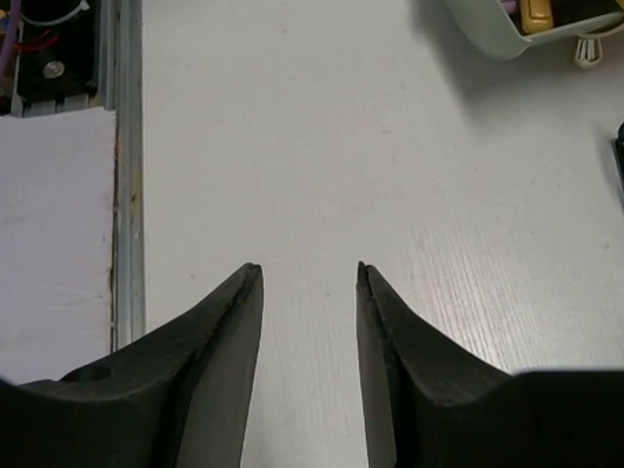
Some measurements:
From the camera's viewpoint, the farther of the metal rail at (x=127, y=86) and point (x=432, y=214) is the metal rail at (x=127, y=86).
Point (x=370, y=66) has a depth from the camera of 18.5 inches.
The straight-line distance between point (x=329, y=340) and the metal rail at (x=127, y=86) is 11.5 inches.
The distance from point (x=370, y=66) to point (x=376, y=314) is 15.8 inches.
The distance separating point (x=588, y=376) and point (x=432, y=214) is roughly 15.2 inches.
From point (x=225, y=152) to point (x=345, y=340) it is 7.2 inches.
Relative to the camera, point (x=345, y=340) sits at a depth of 15.0 inches.
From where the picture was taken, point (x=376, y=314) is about 4.2 inches away.
